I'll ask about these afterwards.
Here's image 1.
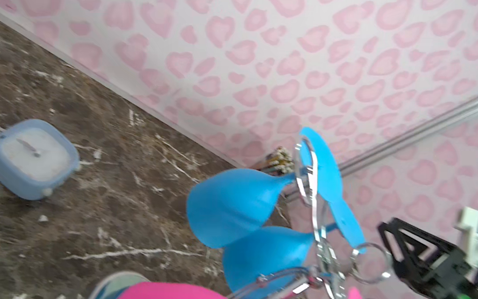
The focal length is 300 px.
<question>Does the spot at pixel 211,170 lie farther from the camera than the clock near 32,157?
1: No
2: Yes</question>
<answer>2</answer>
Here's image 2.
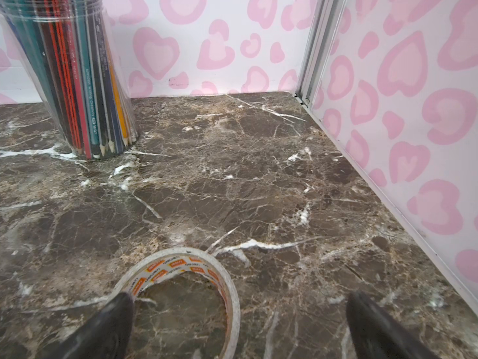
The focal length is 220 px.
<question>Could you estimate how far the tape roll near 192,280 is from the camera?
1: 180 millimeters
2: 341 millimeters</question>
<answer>1</answer>
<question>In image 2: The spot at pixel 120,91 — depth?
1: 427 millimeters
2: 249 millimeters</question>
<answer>2</answer>
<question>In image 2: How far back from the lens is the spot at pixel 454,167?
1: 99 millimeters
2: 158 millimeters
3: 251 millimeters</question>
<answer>3</answer>
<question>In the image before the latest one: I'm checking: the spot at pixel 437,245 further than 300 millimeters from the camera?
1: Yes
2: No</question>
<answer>1</answer>
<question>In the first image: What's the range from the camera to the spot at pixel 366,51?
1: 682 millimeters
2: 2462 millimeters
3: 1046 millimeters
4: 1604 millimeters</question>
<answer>1</answer>
